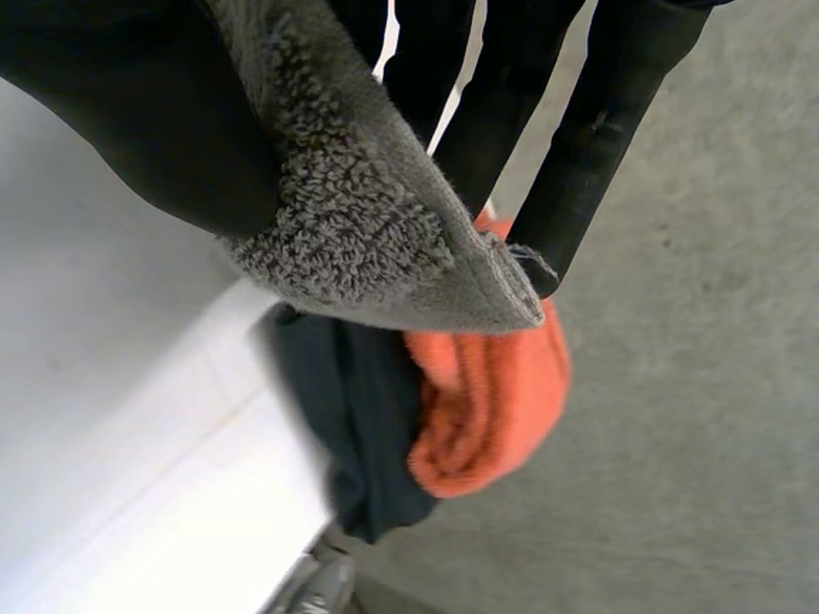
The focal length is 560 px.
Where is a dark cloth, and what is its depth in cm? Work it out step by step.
Location: (353, 377)
Opposite edges: (313, 429), (419, 387)
Size in pixels = sqrt((419 - 313)^2 + (429 - 387)^2) = 114 px
Actual size ≈ 8.0 cm
Depth = focal length * actual size / size in pixels = 560 * 8.0 / 114 = 39.3 cm
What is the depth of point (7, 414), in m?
0.273
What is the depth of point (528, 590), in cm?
111.0
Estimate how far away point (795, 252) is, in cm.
64.2
